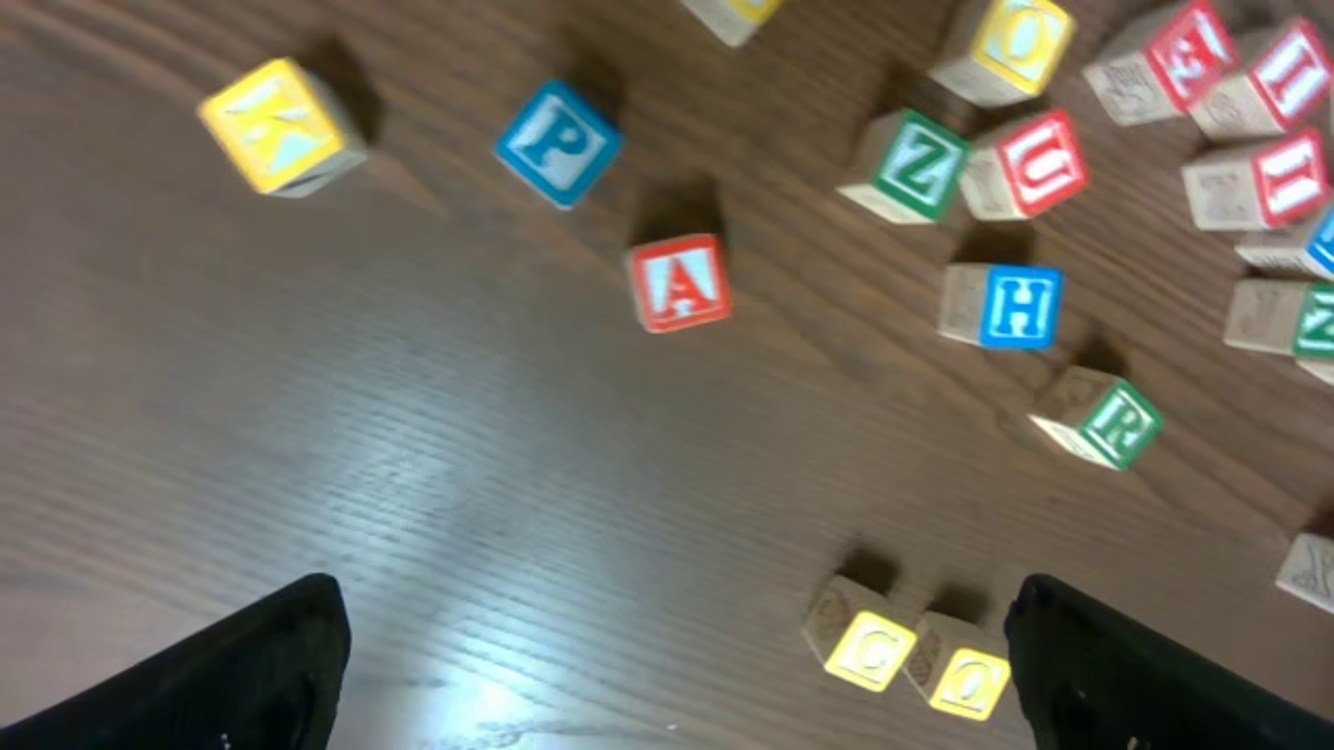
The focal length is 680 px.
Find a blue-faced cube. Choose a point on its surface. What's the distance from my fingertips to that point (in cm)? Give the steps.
Where the fingertips would meet: pixel (665, 616), depth ~ 9.5 cm
Blue-faced cube: pixel (557, 146), depth ~ 21.7 cm
Forward = object depth - fingertip depth = 21.7 - 9.5 = 12.2 cm
Right of the fingertips ~ -3.6 cm
Down from the fingertips ~ -10.8 cm
Total distance = sqrt(forward**2 + right**2 + down**2) = sqrt(12.2**2 + (-3.6)**2 + (-10.8)**2) = 16.7 cm
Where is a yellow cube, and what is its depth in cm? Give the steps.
Location: (276, 117)
Edges: (236, 164), (331, 96)
Size in pixels = sqrt((331 - 236)**2 + (164 - 96)**2) = 117 px
Real size ~ 3.5 cm
Distance = focal length * real size / size in pixels = 680 * 3.5 / 117 = 20.3 cm
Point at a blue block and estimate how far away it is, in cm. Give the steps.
Location: (1022, 311)
Edges: (1018, 348), (1024, 267)
Size in pixels = sqrt((1024 - 1018)**2 + (348 - 267)**2) = 81 px
Real size ~ 3.1 cm
Distance = focal length * real size / size in pixels = 680 * 3.1 / 81 = 26.0 cm
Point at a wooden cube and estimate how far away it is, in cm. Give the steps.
Location: (863, 644)
Edges: (809, 611), (904, 658)
Size in pixels = sqrt((904 - 809)**2 + (658 - 611)**2) = 106 px
Real size ~ 4.2 cm
Distance = focal length * real size / size in pixels = 680 * 4.2 / 106 = 26.9 cm
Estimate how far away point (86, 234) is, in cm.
22.8
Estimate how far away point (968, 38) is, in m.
0.239
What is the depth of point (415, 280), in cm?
24.8
